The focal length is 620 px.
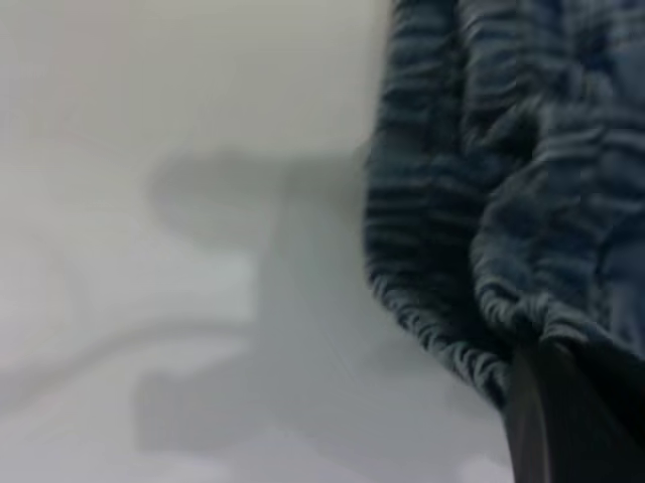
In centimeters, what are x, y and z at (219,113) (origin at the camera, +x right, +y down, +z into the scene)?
(-5.3, -6.5, 29.9)

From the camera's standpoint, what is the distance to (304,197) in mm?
298

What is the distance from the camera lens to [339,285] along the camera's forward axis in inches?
11.60

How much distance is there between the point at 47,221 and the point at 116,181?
0.04 meters

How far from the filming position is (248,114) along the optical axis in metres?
0.30

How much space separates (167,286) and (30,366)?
0.223ft

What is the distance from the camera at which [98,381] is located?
27.8 centimetres

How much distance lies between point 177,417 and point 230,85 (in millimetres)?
159

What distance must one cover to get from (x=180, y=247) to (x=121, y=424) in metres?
0.08

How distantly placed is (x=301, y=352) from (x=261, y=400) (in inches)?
1.12

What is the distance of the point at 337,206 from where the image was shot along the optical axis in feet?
0.98

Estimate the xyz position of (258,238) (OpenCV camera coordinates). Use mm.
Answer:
(-34, -4, 293)

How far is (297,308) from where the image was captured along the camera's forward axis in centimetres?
29.1

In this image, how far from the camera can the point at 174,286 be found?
0.29 metres

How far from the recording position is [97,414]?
27.7 cm

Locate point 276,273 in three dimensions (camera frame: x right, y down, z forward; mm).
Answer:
(-25, 12, 292)

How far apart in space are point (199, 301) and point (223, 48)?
4.87 inches

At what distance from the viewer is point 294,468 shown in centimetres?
28.3
